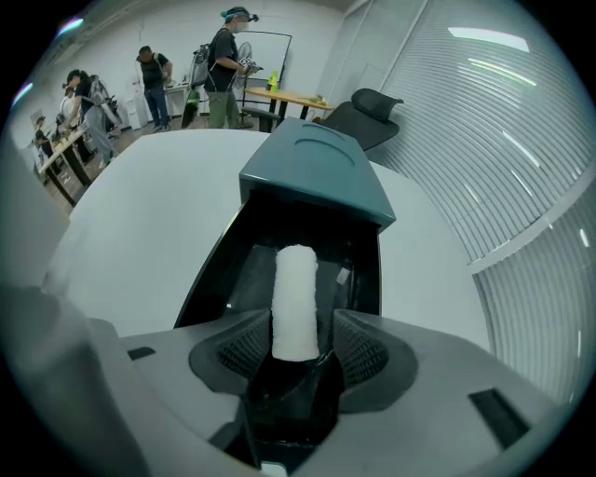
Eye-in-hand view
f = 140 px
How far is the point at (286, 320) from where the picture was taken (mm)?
about 95 mm
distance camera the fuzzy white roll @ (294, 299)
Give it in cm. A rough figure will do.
about 10 cm
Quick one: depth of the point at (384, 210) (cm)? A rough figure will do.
about 14 cm
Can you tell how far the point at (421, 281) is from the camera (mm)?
about 193 mm
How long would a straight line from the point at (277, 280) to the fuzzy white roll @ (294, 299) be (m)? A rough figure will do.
about 0.02 m
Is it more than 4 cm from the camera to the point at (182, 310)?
yes
